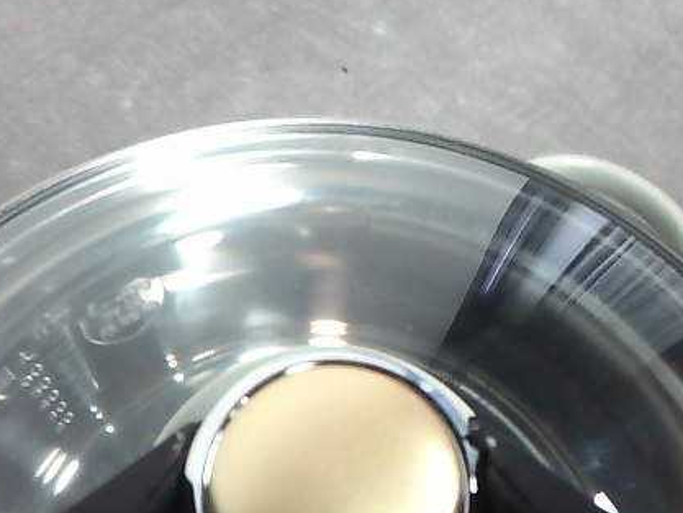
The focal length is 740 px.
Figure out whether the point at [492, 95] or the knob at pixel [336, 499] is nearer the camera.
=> The knob at pixel [336, 499].
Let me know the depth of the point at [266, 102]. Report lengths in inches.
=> About 16.5 inches.
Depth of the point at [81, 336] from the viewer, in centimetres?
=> About 21.1 centimetres.
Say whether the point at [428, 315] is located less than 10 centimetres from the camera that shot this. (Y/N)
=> N.
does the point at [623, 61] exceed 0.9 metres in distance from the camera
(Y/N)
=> N.
